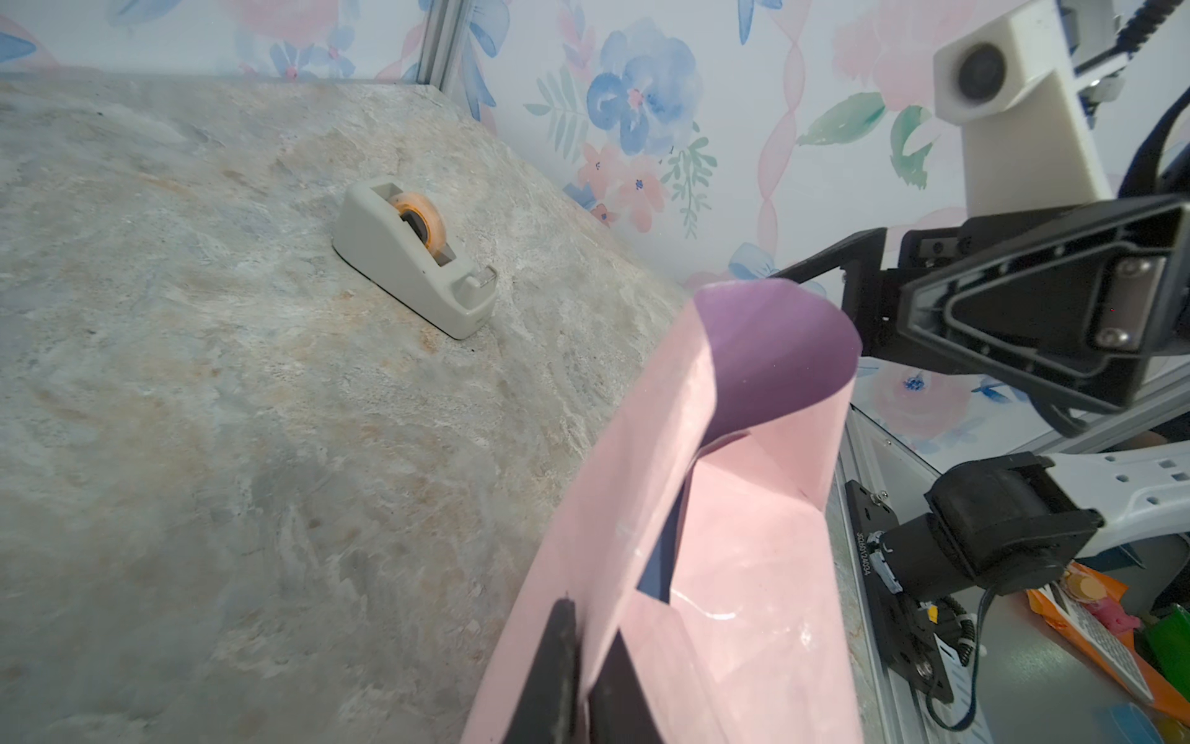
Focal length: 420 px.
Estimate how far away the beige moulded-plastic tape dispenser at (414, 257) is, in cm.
29.4
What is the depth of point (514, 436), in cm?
29.2
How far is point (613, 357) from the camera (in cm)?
41.3
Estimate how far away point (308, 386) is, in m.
0.239
